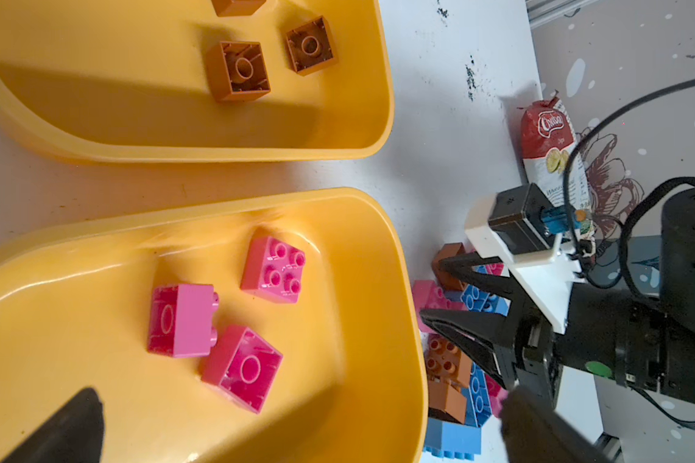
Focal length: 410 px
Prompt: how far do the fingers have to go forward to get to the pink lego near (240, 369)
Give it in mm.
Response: 89 millimetres

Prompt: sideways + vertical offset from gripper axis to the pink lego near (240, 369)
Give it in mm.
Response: left by 32 millimetres; down by 99 millimetres

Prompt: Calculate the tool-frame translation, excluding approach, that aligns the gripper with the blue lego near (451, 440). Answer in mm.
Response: right by 119 millimetres; down by 235 millimetres

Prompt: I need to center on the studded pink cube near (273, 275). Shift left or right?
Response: left

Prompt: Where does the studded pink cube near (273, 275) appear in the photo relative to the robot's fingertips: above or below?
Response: above

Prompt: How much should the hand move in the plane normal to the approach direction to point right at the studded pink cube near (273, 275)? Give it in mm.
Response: left by 16 millimetres; down by 77 millimetres

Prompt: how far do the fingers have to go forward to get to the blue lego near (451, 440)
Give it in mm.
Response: 137 millimetres

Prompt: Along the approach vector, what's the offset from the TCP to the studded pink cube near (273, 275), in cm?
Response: 13.4 centimetres

